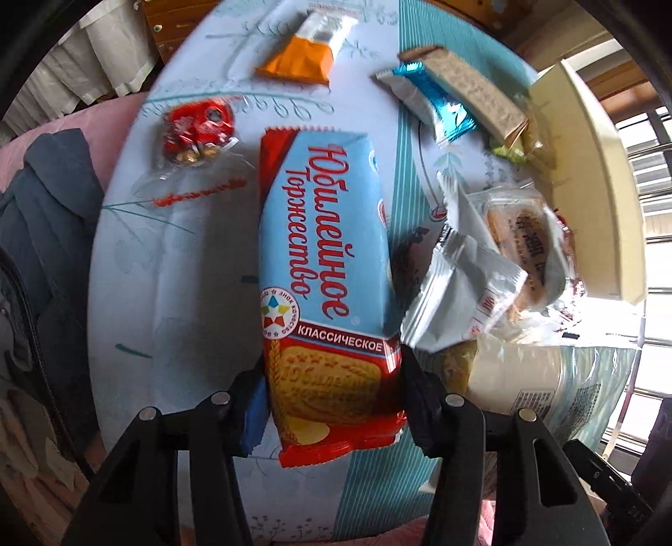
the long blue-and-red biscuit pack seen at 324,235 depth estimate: 10.3 cm
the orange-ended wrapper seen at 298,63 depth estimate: 13.1 cm
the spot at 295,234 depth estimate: 10.2 cm
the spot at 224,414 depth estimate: 6.9 cm
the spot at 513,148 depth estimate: 17.1 cm
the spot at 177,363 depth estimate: 13.2 cm
